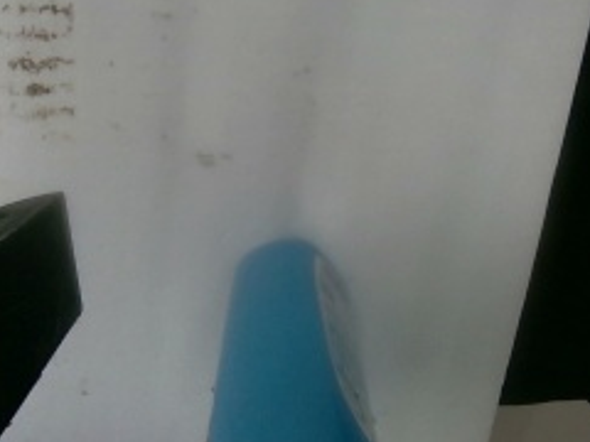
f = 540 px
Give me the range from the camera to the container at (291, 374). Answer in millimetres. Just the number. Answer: 159
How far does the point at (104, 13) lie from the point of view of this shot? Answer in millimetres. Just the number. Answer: 222
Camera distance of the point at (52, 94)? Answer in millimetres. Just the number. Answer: 233
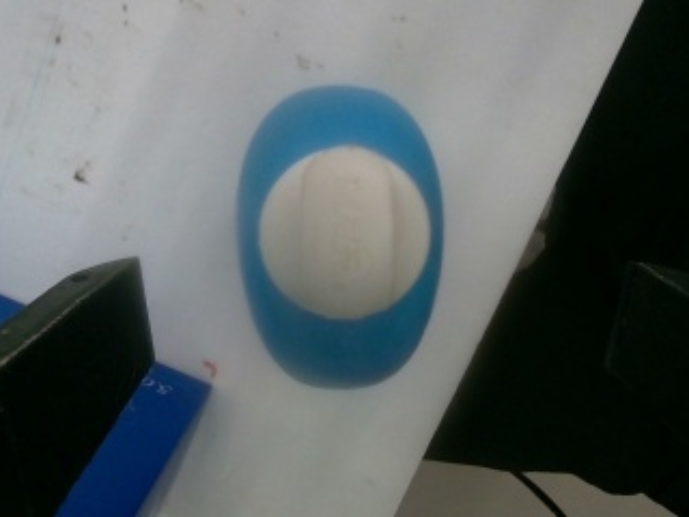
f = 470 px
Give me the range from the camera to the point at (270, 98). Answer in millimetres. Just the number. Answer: 264
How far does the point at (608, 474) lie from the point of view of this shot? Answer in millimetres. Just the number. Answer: 414
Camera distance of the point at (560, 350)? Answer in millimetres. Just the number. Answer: 395
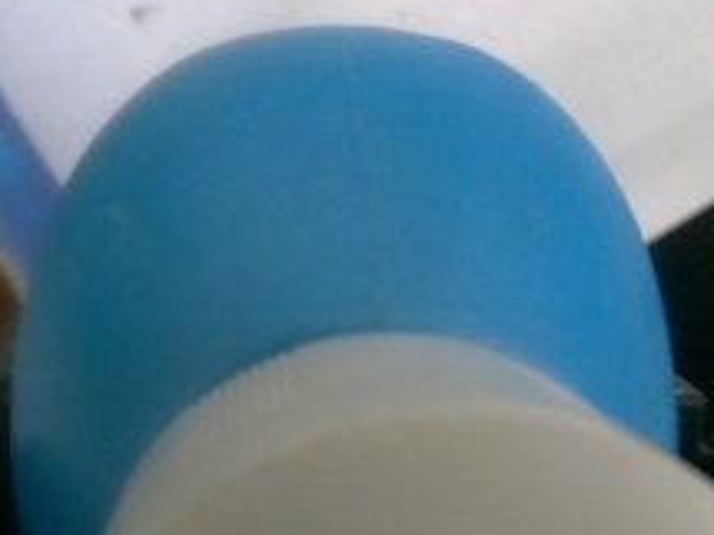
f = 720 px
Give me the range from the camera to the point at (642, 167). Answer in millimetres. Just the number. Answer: 439
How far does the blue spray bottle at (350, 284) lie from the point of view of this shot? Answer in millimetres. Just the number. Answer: 86
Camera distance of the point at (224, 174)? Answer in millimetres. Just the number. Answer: 91
